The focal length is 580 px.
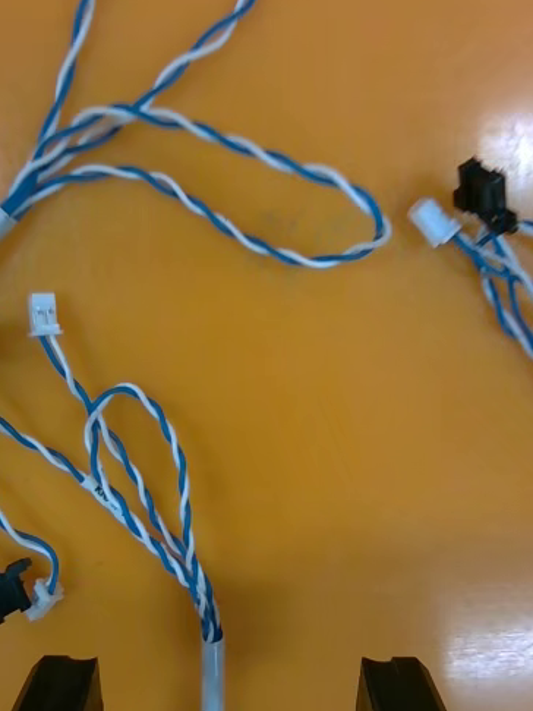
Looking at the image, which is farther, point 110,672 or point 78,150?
point 110,672

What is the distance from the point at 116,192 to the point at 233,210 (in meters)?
0.02

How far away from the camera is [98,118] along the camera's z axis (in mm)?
102

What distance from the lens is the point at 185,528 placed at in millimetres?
117

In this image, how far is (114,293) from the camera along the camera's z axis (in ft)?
0.37

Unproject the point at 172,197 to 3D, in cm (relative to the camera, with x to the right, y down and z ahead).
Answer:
(-1.8, -3.0, 11.1)

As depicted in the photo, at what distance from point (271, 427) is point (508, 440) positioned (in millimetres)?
51

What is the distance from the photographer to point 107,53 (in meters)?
0.10

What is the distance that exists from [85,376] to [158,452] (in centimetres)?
2.2

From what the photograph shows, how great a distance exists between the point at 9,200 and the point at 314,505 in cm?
8.6

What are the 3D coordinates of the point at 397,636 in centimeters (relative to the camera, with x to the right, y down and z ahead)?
(3.1, 6.6, 13.4)

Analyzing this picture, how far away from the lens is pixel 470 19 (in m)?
0.11

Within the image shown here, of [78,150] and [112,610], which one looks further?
[112,610]

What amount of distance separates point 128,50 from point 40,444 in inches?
3.03

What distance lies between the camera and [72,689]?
8.9cm

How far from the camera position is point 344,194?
11.3 cm

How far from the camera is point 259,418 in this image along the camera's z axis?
0.12m

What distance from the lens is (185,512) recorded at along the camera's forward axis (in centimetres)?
11.5

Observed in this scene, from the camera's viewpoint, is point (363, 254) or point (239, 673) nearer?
point (363, 254)

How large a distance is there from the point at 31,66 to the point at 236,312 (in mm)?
58

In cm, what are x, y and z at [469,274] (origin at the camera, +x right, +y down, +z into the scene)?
(4.0, -1.6, 11.7)
